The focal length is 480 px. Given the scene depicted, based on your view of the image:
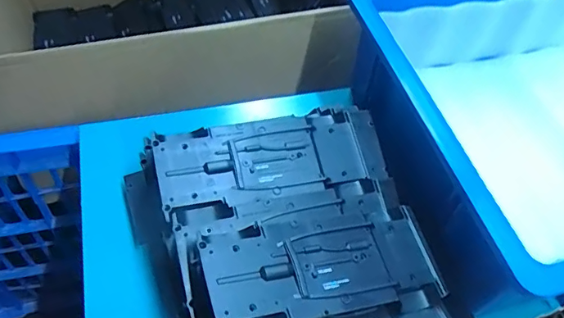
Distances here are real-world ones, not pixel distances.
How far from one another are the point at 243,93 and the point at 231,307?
1.085ft

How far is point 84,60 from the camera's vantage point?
18.84 inches

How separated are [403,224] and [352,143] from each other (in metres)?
0.083

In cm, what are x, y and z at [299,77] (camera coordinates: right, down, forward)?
(2.0, -9.7, 57.2)

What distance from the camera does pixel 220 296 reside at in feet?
0.943

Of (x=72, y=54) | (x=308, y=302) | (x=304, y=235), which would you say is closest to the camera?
(x=308, y=302)

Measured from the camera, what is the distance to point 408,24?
1.557 ft

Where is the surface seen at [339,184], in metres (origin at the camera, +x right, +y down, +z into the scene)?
(0.047, 0.021, 0.396)

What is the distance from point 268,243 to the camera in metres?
0.321

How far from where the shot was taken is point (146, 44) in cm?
47.8

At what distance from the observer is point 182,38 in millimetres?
489

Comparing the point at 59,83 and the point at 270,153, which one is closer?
the point at 270,153

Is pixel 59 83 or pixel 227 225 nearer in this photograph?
pixel 227 225

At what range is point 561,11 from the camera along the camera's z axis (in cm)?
53.7

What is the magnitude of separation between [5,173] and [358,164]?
1.258 feet

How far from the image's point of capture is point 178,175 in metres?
0.358

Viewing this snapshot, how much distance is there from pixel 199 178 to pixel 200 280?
0.256 feet

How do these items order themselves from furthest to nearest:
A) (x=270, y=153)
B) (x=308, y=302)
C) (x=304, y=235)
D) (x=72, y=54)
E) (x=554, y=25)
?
(x=554, y=25) > (x=72, y=54) > (x=270, y=153) > (x=304, y=235) > (x=308, y=302)

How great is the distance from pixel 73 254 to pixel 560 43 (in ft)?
2.338

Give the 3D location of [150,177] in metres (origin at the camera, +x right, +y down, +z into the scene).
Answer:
(-0.114, 0.016, 0.413)

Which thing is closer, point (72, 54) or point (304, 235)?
point (304, 235)

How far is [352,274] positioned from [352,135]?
13.6 centimetres

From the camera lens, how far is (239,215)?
13.56 inches
